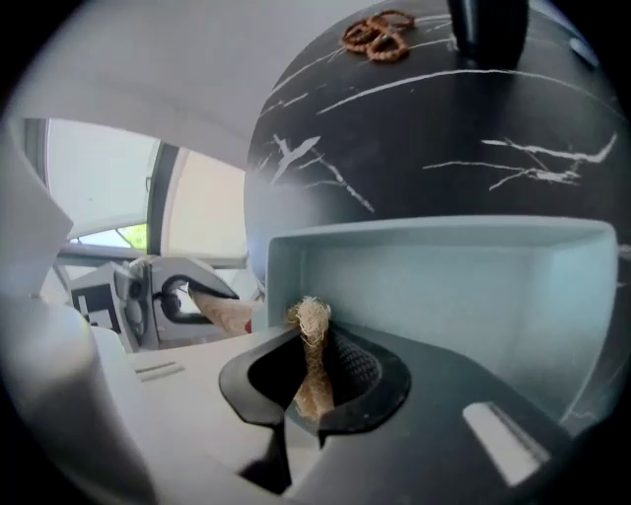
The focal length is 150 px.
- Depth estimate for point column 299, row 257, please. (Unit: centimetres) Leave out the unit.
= 12.2
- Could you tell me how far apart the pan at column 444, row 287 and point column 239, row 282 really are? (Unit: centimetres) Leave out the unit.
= 146.2
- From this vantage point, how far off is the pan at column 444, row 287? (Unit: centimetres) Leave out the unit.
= 6.5
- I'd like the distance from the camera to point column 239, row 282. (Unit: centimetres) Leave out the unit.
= 126.7
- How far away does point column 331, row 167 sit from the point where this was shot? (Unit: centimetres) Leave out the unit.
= 12.0
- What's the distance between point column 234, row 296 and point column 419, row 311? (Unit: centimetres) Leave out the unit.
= 18.7
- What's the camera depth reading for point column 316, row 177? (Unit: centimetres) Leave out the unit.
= 13.0
